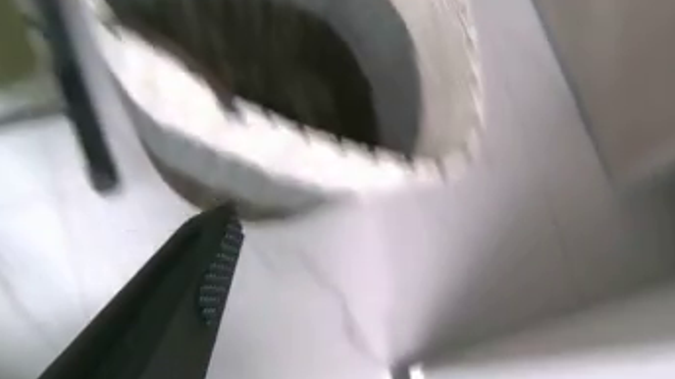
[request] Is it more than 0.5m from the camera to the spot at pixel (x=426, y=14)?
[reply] yep
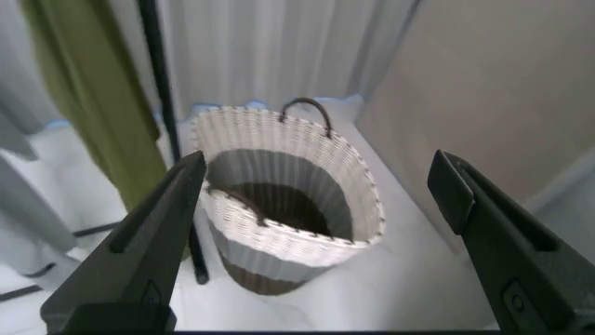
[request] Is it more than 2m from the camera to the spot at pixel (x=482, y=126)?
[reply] nope
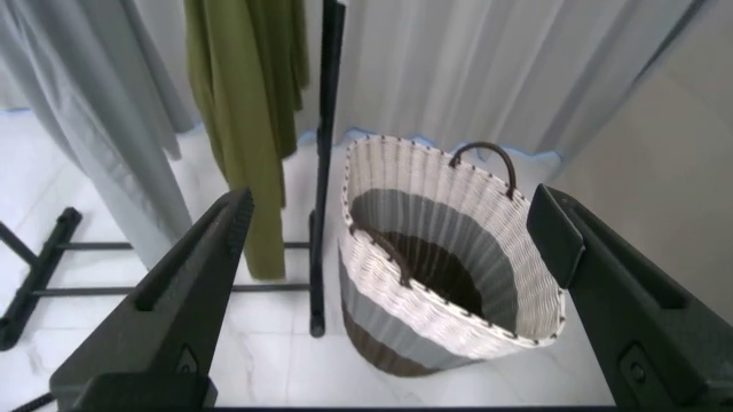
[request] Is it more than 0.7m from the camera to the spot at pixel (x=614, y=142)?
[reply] yep
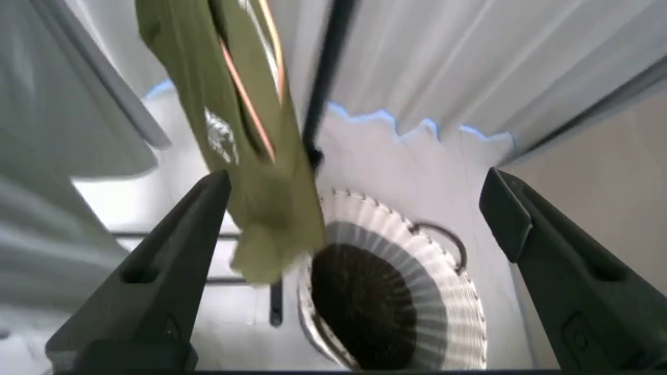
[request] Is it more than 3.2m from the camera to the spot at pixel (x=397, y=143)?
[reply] nope
